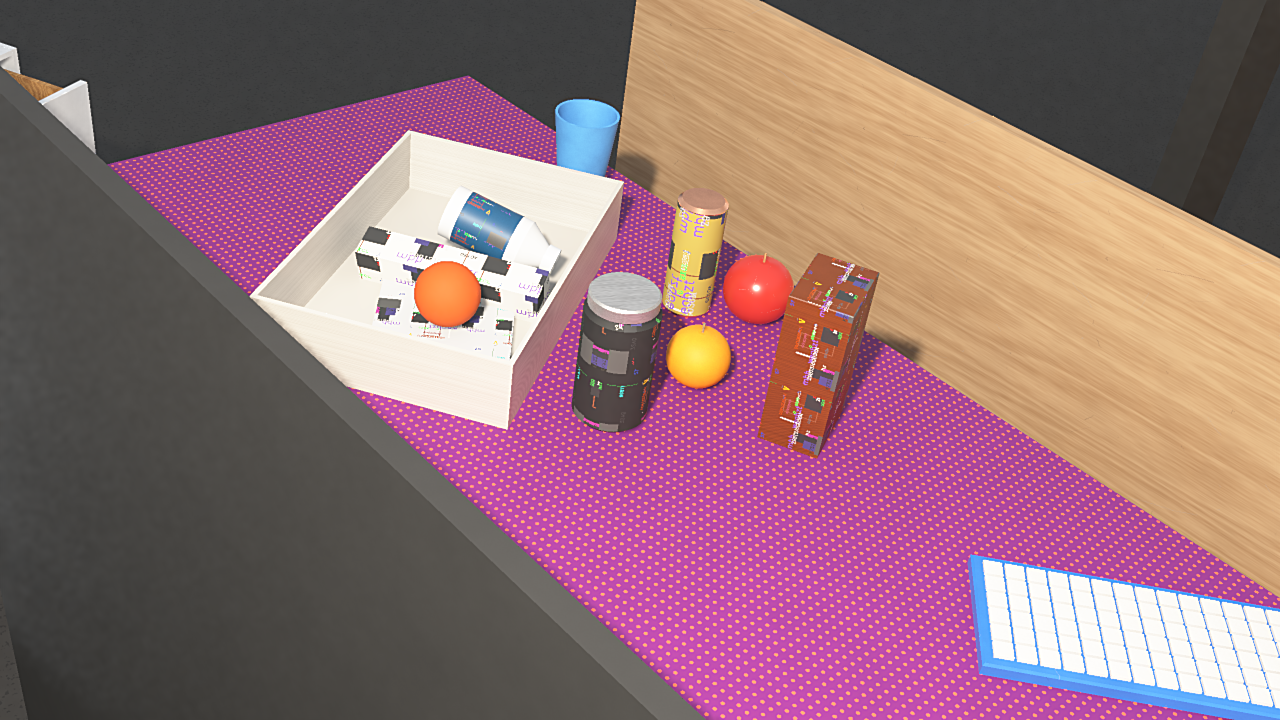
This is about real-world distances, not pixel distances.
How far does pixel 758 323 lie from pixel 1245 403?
566 mm

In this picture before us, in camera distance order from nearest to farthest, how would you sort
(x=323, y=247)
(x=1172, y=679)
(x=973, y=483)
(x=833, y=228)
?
1. (x=1172, y=679)
2. (x=973, y=483)
3. (x=323, y=247)
4. (x=833, y=228)

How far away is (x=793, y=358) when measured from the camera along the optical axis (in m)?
1.256

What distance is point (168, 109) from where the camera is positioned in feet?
11.547

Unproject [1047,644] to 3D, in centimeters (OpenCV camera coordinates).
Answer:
(33.4, 23.3, 112.0)

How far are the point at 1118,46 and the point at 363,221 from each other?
3.883 meters

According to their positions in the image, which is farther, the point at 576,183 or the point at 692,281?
the point at 576,183

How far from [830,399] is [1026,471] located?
22.2 centimetres

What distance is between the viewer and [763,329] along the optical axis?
147.3 cm

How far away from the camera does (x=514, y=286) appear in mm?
1398

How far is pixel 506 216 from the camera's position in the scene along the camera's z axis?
4.758 feet

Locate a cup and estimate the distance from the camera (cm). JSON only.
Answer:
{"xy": [585, 135], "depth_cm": 158.6}

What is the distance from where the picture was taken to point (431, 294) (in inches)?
52.81

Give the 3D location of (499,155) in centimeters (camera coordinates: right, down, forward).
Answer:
(-16.0, -23.3, 156.1)

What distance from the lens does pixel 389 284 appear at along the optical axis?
4.700 ft

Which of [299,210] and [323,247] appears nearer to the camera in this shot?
[323,247]

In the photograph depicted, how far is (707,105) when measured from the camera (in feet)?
6.632

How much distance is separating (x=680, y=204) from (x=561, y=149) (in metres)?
0.264
